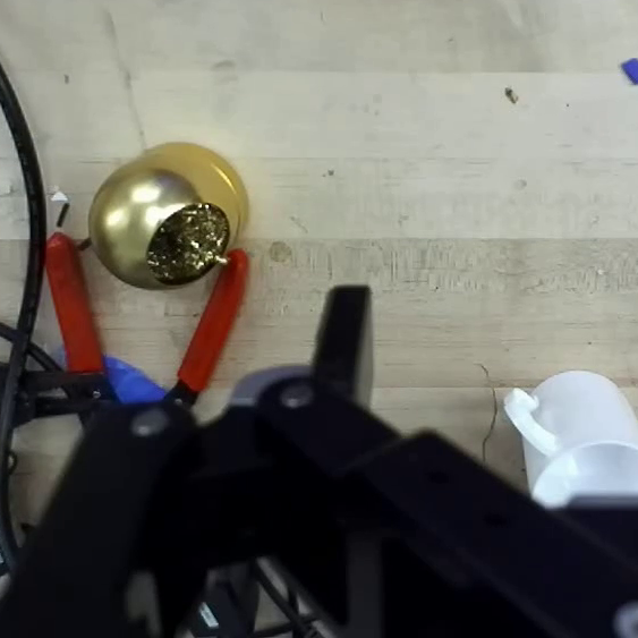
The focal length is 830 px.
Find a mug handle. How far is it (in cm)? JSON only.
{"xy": [519, 403], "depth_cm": 43.0}
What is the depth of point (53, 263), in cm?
44.9
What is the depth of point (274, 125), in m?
0.44
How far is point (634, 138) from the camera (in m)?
0.45
